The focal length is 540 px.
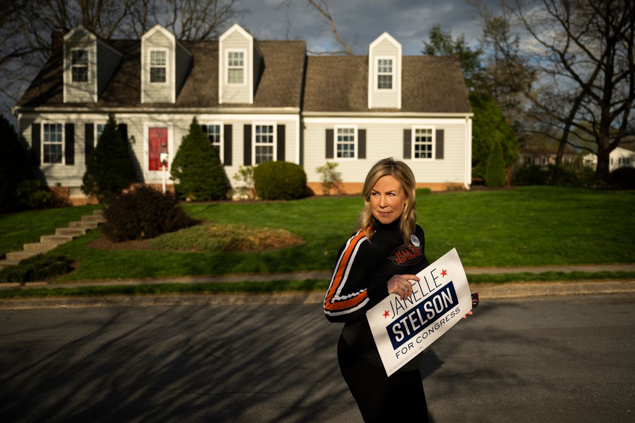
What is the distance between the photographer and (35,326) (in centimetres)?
798

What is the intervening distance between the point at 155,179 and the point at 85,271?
14143 mm

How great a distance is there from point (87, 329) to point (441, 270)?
6.43 metres

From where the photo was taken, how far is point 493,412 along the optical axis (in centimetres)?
441

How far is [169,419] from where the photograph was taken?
14.5 feet

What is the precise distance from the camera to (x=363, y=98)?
28094 mm

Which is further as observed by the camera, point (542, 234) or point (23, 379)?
point (542, 234)

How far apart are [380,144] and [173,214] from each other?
14042 mm

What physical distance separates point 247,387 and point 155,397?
84 centimetres

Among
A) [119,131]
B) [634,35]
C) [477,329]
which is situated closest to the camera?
[477,329]

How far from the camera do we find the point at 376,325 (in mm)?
2668

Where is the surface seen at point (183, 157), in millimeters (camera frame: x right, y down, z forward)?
(-6064, -2414, 24234)

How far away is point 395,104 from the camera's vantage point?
27594mm

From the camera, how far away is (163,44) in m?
26.6

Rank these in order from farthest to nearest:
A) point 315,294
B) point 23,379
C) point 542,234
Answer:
point 542,234 > point 315,294 > point 23,379

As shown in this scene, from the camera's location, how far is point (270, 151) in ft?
86.5

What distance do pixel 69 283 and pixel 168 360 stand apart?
21.9 ft

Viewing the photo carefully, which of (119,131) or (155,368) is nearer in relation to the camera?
(155,368)

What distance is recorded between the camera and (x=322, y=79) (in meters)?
29.4

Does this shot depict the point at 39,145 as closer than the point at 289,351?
No

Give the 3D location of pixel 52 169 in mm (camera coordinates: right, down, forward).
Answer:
(-12865, -2026, 26078)

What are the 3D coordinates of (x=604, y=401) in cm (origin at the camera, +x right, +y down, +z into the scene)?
(244, 161, 457)

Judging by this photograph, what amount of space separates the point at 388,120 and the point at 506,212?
35.0ft
